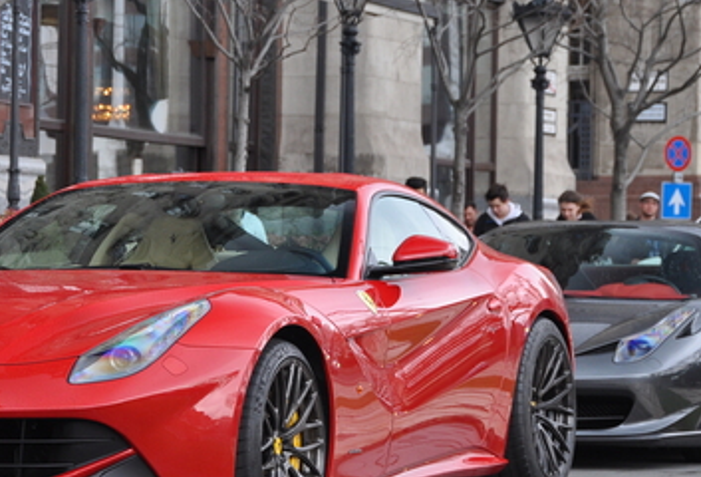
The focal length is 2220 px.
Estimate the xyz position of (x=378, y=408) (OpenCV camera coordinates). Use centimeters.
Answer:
(10, 62, 811)

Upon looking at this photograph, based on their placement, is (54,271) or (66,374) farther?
(54,271)

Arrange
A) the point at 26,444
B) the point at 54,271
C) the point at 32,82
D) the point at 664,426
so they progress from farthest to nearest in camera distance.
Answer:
the point at 32,82
the point at 664,426
the point at 54,271
the point at 26,444

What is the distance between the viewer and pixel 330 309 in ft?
25.9

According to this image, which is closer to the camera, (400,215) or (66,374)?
(66,374)

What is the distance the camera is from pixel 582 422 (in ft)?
37.7

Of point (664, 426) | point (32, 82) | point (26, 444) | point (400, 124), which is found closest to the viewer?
point (26, 444)

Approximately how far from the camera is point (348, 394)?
785cm

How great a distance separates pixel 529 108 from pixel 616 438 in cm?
2363

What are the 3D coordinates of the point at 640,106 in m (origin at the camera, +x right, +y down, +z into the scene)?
(3.53, -1.61, 27.21)

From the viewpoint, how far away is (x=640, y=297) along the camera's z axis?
484 inches

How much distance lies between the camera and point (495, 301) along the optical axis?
9.23m

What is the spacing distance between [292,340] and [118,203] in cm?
141

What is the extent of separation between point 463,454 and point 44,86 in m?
15.9

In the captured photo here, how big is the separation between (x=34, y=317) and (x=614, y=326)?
198 inches

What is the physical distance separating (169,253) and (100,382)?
1397 millimetres

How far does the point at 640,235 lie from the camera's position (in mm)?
12745

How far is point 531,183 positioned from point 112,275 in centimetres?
2680

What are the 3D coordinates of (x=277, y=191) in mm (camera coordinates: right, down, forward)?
(-289, -184, 8743)

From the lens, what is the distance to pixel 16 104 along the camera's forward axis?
74.8ft

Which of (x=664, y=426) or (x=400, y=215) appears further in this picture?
(x=664, y=426)

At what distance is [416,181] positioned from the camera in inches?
773

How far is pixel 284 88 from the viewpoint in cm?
2885
